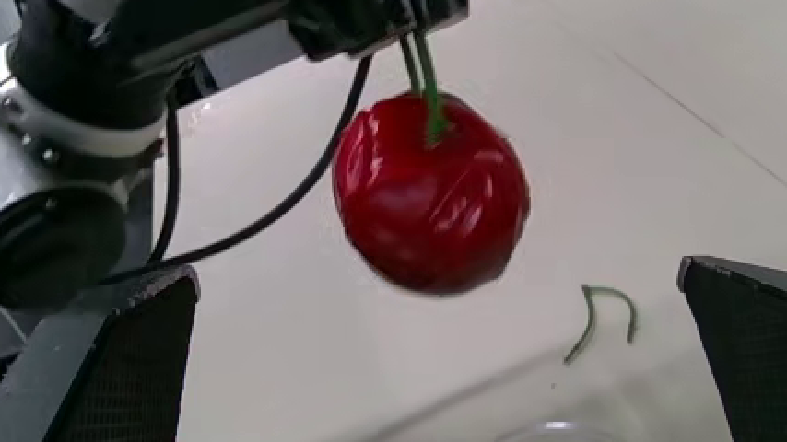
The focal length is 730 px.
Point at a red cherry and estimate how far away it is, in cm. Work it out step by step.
Location: (434, 216)
Endpoints: (399, 96), (464, 291)
Size in pixels = sqrt((464 - 399)^2 + (291 - 96)^2) = 206 px
Real size: about 3.0 cm
Distance = focal length * real size / size in pixels = 730 * 3.0 / 206 = 10.6 cm
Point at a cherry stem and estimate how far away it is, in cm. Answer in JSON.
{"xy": [437, 124], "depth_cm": 10.3}
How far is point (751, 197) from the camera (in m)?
0.387
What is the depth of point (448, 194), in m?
0.100
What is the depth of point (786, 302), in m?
0.078
